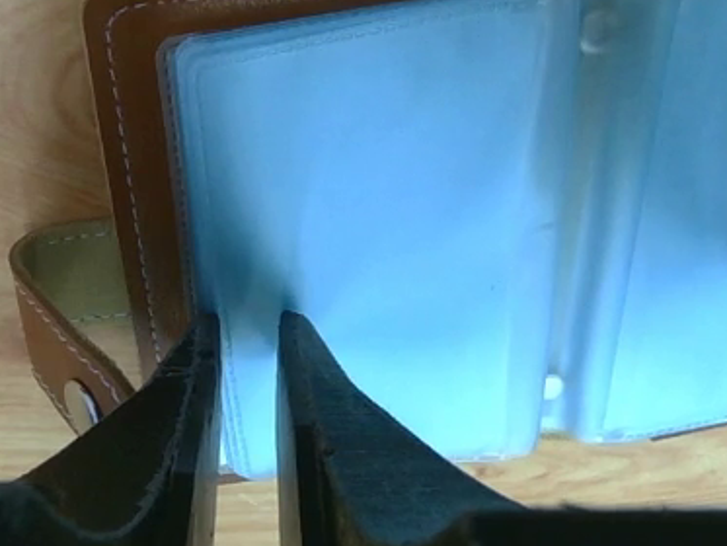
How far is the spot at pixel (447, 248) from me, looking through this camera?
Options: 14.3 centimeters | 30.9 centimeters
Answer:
14.3 centimeters
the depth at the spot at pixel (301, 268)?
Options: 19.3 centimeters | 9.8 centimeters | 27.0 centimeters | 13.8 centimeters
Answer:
13.8 centimeters
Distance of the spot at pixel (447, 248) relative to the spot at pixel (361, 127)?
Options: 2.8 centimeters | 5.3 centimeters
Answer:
2.8 centimeters
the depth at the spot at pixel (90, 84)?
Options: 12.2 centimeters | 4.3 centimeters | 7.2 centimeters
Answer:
12.2 centimeters
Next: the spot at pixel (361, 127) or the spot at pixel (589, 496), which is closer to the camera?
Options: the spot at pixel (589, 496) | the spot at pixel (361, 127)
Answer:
the spot at pixel (361, 127)
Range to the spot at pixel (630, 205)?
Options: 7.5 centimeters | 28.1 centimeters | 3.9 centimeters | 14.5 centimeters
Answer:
14.5 centimeters
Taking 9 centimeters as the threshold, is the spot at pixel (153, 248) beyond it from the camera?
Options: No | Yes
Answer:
Yes
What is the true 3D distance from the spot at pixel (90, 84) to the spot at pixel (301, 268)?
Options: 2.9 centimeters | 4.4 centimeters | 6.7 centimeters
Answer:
4.4 centimeters
